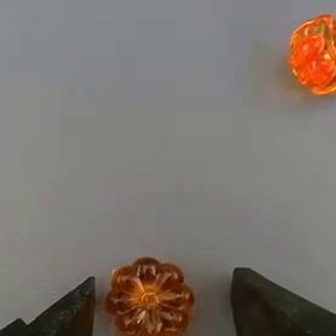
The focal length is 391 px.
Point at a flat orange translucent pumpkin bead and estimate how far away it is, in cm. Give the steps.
Position in the image: (148, 300)
Edge pixels: (108, 290), (190, 313)
Size in the image = √((190 − 108)² + (313 − 290)²) = 85 px
Physical size ≈ 2.3 cm
Depth = focal length × physical size ÷ size in the image = 391 × 2.3 ÷ 85 = 10.6 cm
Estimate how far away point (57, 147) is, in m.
0.120
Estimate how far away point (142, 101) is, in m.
0.124
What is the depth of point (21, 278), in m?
0.110
